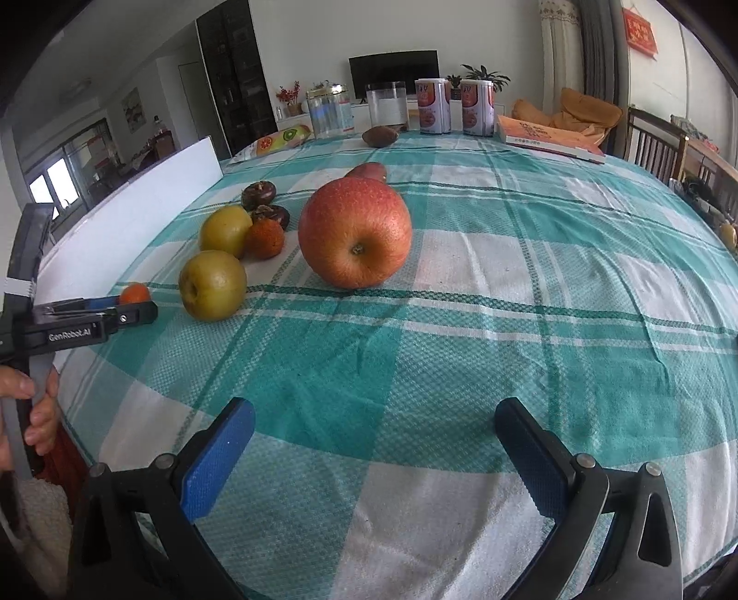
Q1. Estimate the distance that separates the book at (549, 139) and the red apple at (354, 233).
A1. That's roughly 478 millimeters.

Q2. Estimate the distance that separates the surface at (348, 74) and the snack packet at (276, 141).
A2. That's roughly 2586 millimeters.

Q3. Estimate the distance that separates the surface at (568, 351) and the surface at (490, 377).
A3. That's roughly 50 millimeters.

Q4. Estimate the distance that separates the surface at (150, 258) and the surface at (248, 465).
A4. That's roughly 325 millimeters.

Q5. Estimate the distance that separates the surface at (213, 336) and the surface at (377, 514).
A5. That's roughly 145 millimeters.

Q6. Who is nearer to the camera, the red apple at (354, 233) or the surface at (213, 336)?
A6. The red apple at (354, 233) is closer to the camera.

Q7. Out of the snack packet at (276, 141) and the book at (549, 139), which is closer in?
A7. The book sits closer.

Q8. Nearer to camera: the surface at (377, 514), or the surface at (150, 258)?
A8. The surface at (377, 514), it seems.

